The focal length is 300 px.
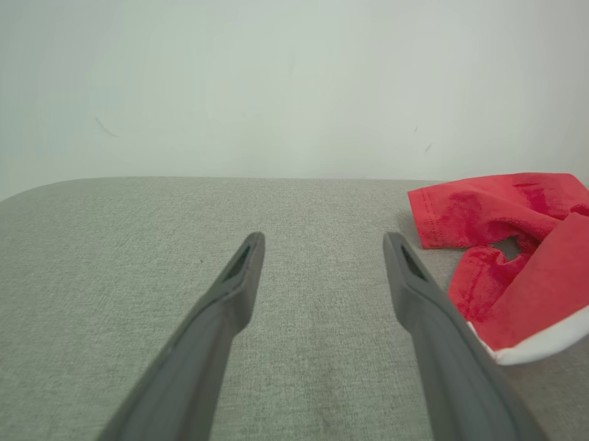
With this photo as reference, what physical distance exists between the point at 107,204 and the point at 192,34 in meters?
0.284

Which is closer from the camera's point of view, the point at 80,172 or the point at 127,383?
the point at 127,383

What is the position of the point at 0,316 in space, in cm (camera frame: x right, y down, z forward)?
(-18.7, 6.2, 19.6)

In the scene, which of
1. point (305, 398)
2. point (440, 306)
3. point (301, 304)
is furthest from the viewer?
point (301, 304)

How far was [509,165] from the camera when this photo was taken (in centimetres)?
55.0

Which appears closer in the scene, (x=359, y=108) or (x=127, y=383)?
(x=127, y=383)

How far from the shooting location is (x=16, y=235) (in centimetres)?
27.5

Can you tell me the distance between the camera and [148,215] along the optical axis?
295 mm

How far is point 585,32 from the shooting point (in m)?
0.431

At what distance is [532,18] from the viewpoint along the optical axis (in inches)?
16.66

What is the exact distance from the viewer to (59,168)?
0.531 meters

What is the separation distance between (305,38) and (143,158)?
0.333 metres

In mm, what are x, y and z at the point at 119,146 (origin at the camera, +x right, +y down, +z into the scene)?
(-293, -124, 515)

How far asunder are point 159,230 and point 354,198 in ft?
0.642

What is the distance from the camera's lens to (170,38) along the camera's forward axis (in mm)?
437

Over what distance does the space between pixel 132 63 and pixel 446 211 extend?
0.484 m

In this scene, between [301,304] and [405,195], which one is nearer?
[301,304]

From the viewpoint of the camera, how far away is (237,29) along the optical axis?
432mm

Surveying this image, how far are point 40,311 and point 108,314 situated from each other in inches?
1.85

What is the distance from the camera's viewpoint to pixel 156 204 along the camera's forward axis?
0.315 metres

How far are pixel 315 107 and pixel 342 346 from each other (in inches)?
16.18

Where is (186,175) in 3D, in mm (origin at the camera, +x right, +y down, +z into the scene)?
(-192, -80, 544)

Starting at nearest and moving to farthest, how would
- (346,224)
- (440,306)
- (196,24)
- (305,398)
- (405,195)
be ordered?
(440,306), (305,398), (346,224), (405,195), (196,24)
